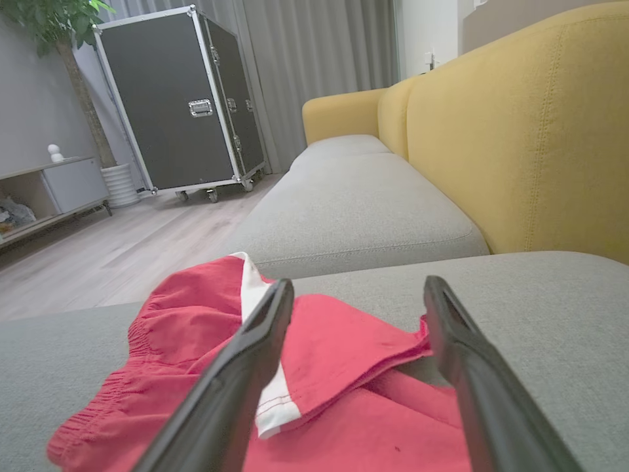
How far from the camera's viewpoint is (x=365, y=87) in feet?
10.918

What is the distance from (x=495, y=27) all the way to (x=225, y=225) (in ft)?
5.493

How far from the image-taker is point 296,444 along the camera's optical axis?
186mm

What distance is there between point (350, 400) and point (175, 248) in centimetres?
179.3

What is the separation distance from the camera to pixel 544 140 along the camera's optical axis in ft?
1.515

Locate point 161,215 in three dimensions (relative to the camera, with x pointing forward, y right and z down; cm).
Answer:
(261.6, -114.8, -14.9)

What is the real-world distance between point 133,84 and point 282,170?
5.105ft

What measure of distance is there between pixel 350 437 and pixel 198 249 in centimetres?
169.3

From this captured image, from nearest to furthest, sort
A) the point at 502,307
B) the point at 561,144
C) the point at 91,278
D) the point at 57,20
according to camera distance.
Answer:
the point at 502,307, the point at 561,144, the point at 91,278, the point at 57,20

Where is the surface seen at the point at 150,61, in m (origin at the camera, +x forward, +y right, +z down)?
(2.386, -1.096, -1.168)

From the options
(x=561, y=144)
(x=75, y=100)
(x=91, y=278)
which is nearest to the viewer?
(x=561, y=144)

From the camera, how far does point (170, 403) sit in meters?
0.229

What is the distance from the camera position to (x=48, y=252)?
2.196 metres

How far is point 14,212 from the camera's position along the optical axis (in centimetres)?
229.4

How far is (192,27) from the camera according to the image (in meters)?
2.298

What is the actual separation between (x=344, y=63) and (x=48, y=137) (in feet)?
8.515

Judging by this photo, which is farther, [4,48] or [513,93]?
[4,48]

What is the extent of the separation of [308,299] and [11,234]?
2551mm

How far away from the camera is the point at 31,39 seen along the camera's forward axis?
2768 mm

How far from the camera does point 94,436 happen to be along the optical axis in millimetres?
198

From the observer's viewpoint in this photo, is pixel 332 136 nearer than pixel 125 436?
No

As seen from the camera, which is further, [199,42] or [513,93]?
[199,42]

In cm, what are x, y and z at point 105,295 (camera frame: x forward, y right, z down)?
(141.9, -85.9, 25.1)
